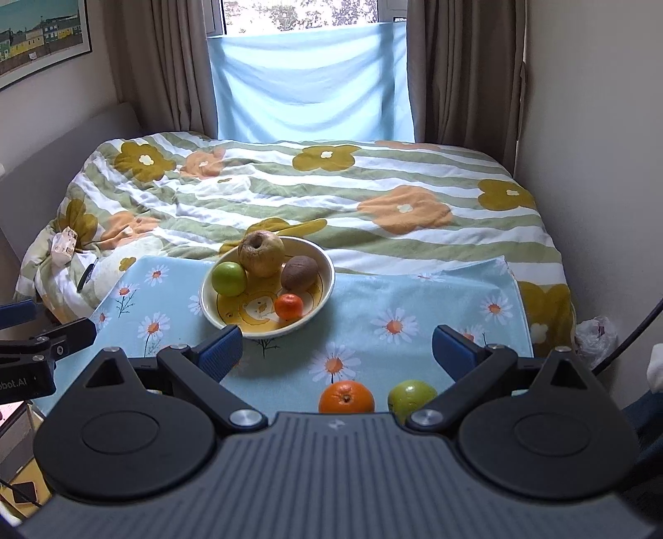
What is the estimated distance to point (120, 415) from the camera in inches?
1.88

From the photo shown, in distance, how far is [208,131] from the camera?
1.642 m

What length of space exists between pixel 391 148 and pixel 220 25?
1201mm

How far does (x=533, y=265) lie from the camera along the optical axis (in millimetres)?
656

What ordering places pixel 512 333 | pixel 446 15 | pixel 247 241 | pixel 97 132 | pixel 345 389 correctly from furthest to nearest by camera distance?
pixel 97 132, pixel 446 15, pixel 247 241, pixel 512 333, pixel 345 389

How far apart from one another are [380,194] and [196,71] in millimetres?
1263

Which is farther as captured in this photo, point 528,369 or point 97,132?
point 97,132

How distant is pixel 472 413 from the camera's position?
0.181 ft

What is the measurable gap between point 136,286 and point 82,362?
0.599ft

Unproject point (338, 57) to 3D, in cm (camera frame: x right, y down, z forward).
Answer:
(2.0, -101.2, 136.1)

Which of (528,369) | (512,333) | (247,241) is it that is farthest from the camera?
(247,241)

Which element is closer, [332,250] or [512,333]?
[512,333]

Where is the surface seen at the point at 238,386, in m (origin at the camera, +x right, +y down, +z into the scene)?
(-0.117, 0.161, 0.341)

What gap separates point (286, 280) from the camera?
42.8 cm

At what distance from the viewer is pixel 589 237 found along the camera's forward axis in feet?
2.362

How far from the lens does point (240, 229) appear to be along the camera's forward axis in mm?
922

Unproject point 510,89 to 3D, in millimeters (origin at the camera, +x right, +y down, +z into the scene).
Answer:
(812, -763, 1112)

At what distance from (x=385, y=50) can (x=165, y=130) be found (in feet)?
4.288

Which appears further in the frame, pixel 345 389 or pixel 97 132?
pixel 97 132

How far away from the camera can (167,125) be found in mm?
1500

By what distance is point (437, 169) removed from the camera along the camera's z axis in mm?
1119

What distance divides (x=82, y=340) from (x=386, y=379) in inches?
12.22

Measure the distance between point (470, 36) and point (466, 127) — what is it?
1.534 feet
